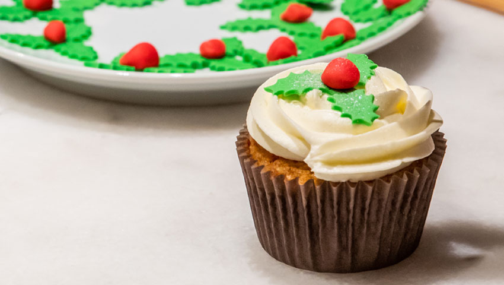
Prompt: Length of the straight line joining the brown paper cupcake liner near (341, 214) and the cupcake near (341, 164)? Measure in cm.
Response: 1.9 centimeters.

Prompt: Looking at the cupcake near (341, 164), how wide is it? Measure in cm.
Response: 7.3 centimeters.

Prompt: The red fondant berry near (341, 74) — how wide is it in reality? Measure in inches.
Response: 0.5 inches.

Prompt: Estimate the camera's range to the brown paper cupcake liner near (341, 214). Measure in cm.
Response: 32.7 centimeters.

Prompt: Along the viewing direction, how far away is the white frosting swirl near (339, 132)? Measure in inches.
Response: 12.7 inches.

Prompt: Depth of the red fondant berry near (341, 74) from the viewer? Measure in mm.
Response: 330 millimeters.

